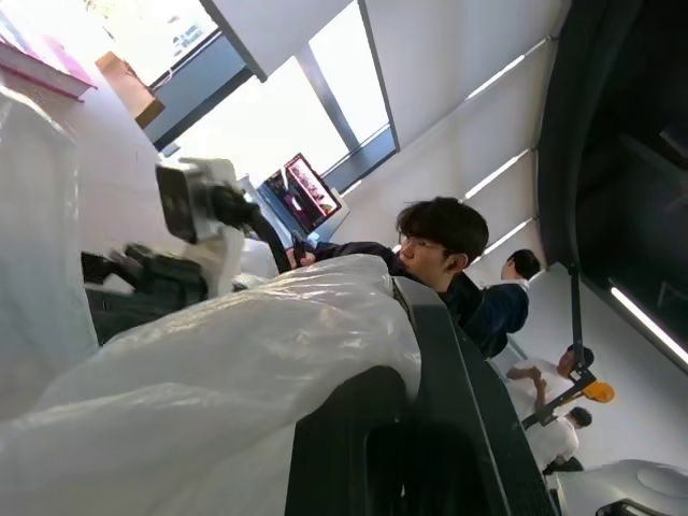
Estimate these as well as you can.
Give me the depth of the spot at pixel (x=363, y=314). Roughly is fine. It's 0.07 metres away.
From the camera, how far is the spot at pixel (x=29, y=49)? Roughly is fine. Looks like 0.52 metres.
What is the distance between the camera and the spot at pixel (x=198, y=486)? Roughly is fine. That's 0.07 metres.
